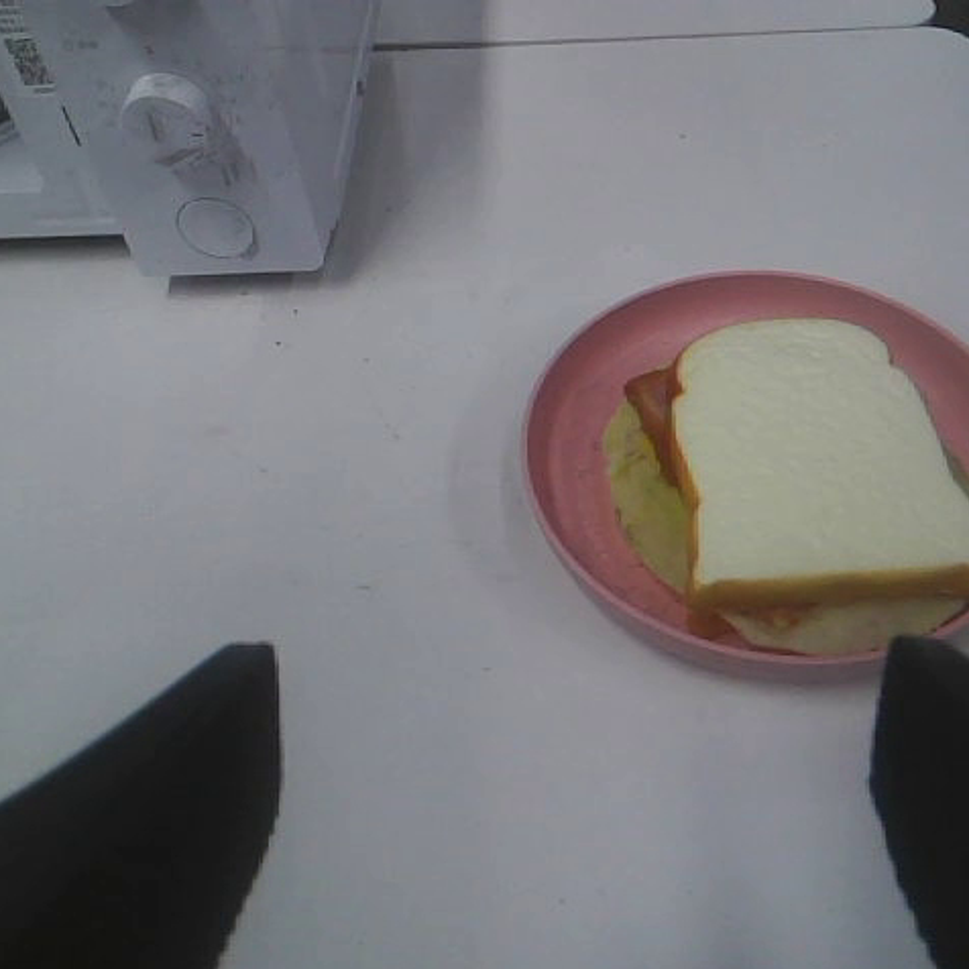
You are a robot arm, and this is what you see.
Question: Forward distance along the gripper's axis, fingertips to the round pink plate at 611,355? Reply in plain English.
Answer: Along where the gripper points, the separation between its tips and the round pink plate at 611,355 is 0.361 m.

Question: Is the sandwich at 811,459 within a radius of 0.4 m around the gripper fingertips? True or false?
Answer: True

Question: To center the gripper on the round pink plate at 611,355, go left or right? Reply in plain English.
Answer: Relative to the gripper, the round pink plate at 611,355 is on the right.

